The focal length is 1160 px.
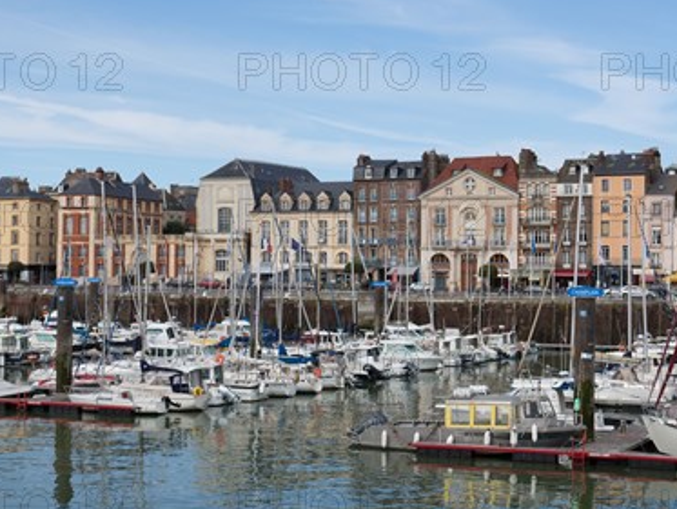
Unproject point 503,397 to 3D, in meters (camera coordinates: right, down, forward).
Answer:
(5.55, 4.79, 38.54)

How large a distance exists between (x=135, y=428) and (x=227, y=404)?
6762 mm

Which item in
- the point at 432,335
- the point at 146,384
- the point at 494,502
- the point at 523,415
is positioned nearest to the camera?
the point at 494,502

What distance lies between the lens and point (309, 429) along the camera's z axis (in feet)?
147

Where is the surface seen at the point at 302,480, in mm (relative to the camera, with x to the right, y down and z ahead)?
(-1079, 6755, 34613)

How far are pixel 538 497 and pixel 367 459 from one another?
7.24 m

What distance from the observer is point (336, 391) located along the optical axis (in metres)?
58.4

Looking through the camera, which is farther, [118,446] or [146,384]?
[146,384]

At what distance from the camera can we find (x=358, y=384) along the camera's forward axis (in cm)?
6087

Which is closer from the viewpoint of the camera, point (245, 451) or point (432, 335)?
point (245, 451)

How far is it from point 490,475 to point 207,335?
42.1 meters

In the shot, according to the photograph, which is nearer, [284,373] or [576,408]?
[576,408]

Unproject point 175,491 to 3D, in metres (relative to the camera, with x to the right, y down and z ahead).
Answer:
(-4.66, 6.77, 33.35)

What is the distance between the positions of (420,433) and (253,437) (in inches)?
306

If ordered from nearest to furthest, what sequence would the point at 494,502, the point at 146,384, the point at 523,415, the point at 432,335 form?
the point at 494,502 < the point at 523,415 < the point at 146,384 < the point at 432,335

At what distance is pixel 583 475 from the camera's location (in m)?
34.6

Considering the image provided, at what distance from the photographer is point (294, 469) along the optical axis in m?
36.4

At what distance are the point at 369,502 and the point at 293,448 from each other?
30.8ft

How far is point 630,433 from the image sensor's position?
38.8m

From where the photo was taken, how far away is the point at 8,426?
1806 inches

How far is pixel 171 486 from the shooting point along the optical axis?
34.1m

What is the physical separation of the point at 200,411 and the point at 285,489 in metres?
16.4

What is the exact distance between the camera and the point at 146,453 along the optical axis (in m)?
39.6
